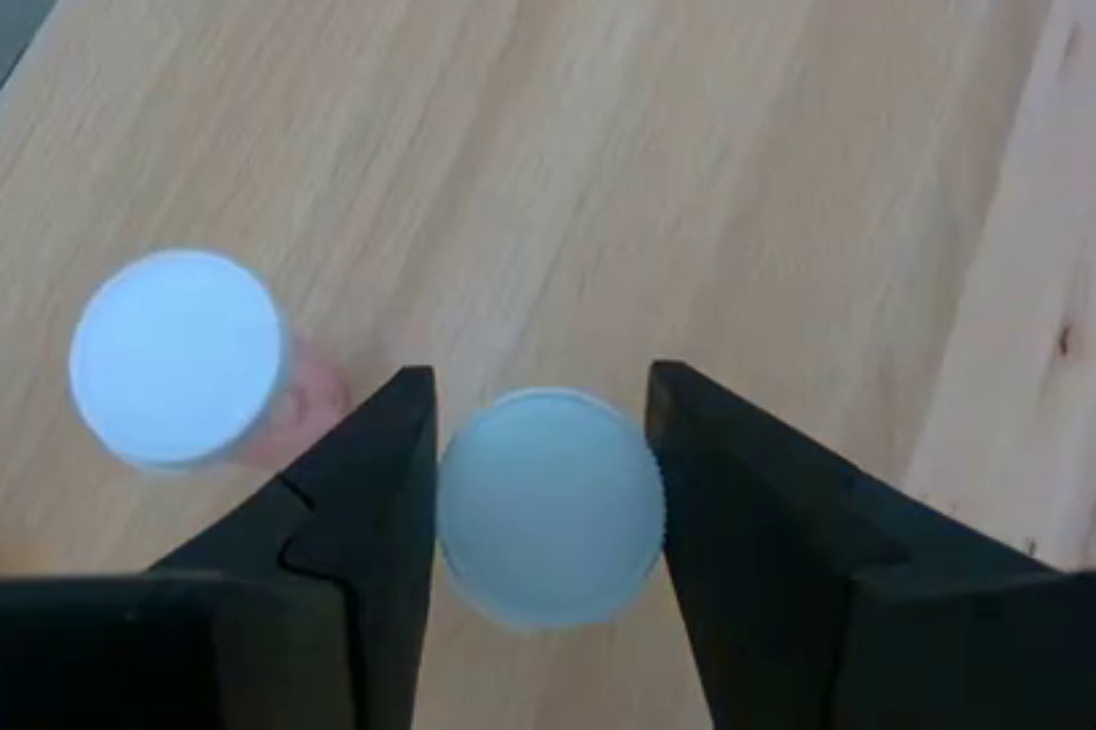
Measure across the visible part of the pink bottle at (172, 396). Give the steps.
Real span ≈ 2.6 cm
Opposite edges: (111, 450), (275, 306)
Apparent span = √((275 - 111)² + (450 - 306)²) = 218 px
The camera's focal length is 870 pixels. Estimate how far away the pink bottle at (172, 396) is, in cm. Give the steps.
Depth = focal length × real span / apparent span = 870 × 2.6 / 218 = 10.4 cm
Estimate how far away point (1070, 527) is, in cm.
28.5
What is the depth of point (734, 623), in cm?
7.8
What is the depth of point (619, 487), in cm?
9.3
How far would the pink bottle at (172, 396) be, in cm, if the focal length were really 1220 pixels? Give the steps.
Depth = focal length × real span / apparent span = 1220 × 2.6 / 218 = 14.6 cm
